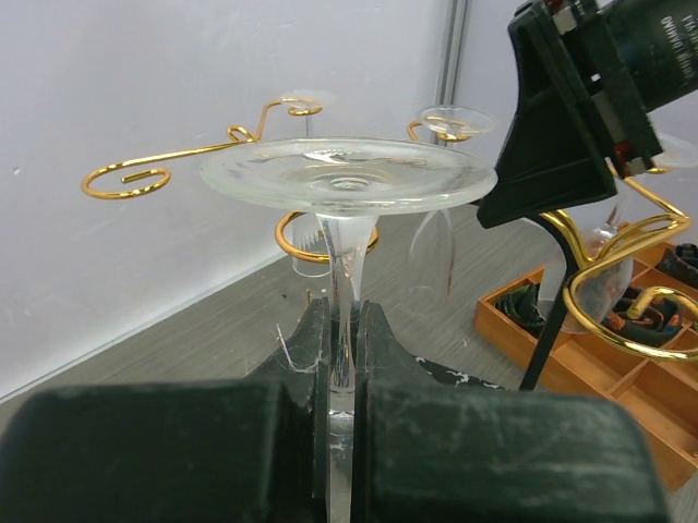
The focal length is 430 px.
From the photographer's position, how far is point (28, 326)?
1.576 ft

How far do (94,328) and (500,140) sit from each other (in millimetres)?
736

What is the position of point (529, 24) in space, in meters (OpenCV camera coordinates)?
(0.080, -0.106, 0.187)

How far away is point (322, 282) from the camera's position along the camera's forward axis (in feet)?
2.092

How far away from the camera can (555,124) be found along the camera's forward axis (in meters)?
0.217

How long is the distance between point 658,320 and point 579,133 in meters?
0.409

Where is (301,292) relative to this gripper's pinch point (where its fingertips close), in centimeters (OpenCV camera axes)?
(-6.6, 2.5, 47.0)

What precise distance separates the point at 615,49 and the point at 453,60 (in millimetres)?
681

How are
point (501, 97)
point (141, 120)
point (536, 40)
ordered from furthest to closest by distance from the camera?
point (501, 97), point (141, 120), point (536, 40)

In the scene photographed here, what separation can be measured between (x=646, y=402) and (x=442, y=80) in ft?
2.077

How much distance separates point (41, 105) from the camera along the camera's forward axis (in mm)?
404

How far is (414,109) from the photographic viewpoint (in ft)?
2.654

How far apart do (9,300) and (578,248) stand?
546 mm

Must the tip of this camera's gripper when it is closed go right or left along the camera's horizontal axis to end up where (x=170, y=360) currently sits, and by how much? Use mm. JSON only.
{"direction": "left", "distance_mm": 215}

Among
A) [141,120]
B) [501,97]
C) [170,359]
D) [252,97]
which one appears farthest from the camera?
[501,97]

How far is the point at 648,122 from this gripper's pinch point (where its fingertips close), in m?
0.165

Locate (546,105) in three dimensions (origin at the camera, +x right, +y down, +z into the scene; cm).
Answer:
(9.9, -7.9, 21.2)

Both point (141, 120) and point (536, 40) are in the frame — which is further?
point (141, 120)

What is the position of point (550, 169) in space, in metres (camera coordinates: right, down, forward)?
(0.111, -0.052, 0.234)

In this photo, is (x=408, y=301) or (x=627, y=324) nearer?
(x=627, y=324)

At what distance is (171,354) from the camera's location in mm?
526

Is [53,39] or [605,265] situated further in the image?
[53,39]

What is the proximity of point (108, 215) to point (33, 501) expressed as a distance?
53.4 centimetres

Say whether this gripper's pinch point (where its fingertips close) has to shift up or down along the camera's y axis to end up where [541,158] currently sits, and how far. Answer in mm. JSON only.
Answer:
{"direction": "up", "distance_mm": 75}

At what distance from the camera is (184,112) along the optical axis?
19.86 inches

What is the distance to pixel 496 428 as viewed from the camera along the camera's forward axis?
32mm

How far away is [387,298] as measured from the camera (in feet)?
2.007
